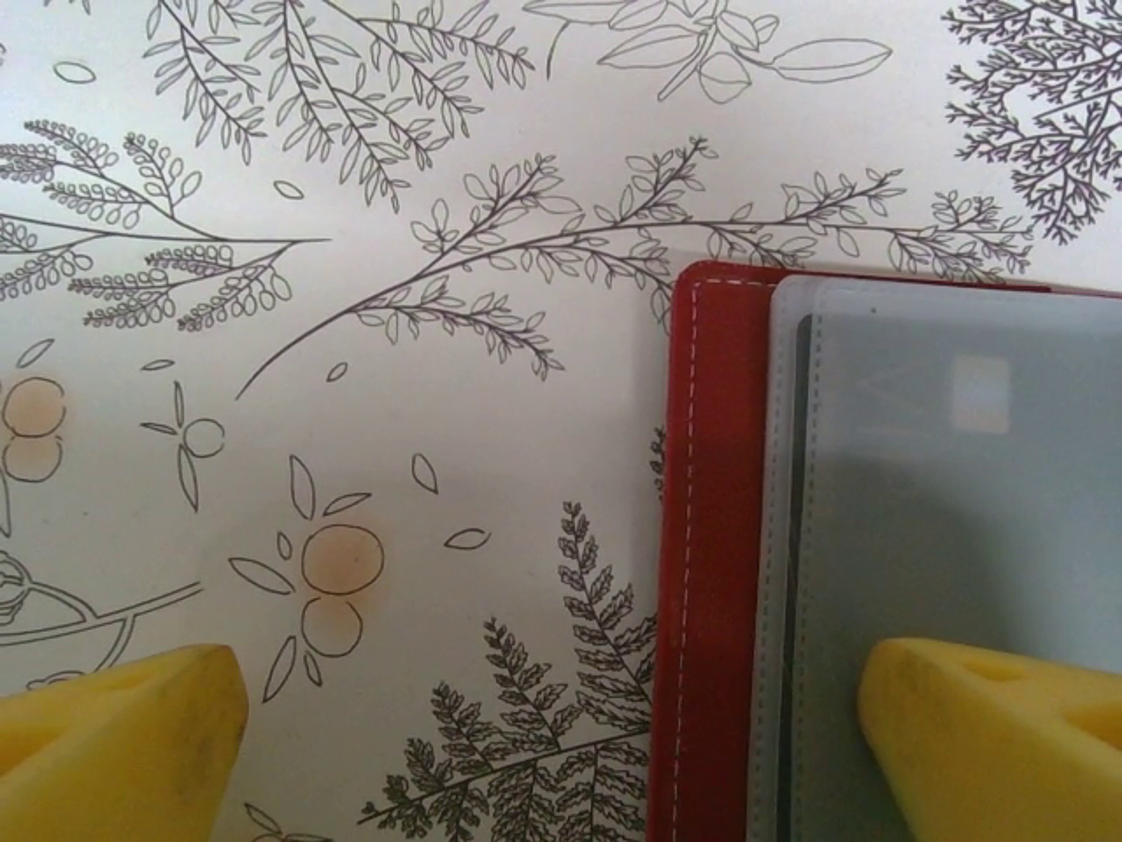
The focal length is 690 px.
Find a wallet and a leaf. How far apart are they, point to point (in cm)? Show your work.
Wallet: pixel (835, 402), depth ≈ 9.6 cm
Leaf: pixel (255, 570), depth ≈ 10.5 cm
Gap across the image ≈ 9.0 cm
Depth gap = 10.5 - 9.6 = 0.9 cm
Distance = √(gap across the image² + depth gap²) = √(9.0² + 0.9²) = 9.0 cm
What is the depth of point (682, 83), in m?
0.118
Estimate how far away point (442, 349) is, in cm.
11.1
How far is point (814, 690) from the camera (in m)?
0.095
